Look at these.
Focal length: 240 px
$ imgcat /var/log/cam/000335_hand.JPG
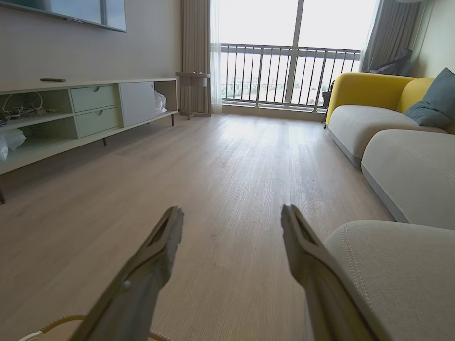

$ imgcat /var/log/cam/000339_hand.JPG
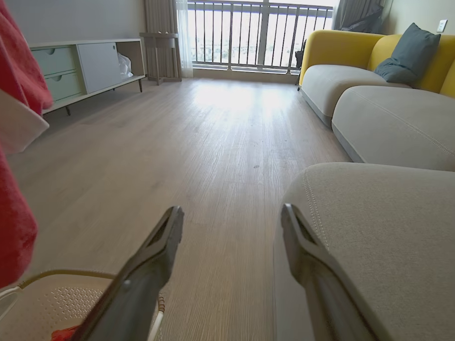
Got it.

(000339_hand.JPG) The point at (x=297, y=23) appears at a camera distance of 3.10 metres.
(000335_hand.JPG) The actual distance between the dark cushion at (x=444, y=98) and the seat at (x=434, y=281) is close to 1.57 metres.
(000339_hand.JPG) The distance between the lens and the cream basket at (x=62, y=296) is 0.48 metres.
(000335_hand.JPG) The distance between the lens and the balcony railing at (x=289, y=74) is 3.33 metres.
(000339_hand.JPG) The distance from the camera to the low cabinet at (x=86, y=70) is 1.61 metres.
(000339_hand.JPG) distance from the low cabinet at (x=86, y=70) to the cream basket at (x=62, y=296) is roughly 1.57 metres
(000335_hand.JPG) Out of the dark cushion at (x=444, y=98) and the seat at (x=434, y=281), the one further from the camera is the dark cushion.
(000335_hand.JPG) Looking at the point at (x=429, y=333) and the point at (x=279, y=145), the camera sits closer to the point at (x=429, y=333).
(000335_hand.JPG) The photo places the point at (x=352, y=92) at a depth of 2.33 metres.
